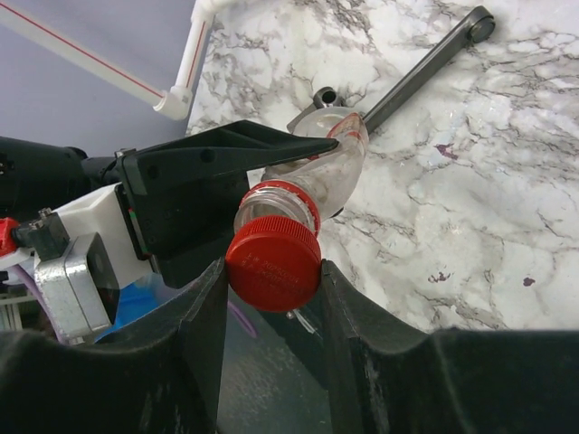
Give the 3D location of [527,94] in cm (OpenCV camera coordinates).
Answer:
(21.1, -11.2, 31.4)

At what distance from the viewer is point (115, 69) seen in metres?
0.463

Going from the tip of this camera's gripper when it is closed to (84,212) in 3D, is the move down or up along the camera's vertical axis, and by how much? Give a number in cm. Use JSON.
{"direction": "up", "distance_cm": 2.3}

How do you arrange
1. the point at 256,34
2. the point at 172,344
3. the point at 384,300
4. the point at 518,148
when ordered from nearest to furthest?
the point at 172,344 < the point at 518,148 < the point at 384,300 < the point at 256,34

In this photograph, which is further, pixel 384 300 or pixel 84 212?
pixel 384 300

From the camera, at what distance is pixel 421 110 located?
38.5 cm

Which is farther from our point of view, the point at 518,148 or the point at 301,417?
the point at 301,417

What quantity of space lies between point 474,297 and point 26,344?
38.8 cm

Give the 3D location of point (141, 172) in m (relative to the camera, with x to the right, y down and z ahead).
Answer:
(-0.080, -0.025, 0.187)

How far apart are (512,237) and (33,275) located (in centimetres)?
36.6

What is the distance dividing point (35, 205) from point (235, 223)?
14.4cm

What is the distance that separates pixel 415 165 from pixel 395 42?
0.144m

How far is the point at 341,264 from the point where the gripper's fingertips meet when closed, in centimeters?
33.4

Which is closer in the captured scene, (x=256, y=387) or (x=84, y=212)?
(x=84, y=212)

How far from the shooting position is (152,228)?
0.209 metres

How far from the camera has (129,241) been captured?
0.212 meters

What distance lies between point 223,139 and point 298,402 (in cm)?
45.2

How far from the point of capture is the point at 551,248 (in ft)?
1.005

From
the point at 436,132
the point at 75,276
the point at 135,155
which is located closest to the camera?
the point at 75,276

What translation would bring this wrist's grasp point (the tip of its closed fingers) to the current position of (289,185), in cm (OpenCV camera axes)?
(0.4, -3.5, 1.8)

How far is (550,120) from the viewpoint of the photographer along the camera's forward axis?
30.3 centimetres

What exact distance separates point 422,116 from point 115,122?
1.870ft

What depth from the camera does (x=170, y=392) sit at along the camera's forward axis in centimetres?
6.3

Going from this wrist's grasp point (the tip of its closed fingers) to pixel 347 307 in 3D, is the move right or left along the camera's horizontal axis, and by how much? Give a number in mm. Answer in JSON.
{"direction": "right", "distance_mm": 20}

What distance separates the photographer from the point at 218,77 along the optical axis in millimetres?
661

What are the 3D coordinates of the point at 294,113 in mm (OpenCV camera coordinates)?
(3, -156, 522)

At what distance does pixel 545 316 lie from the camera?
1.021 ft
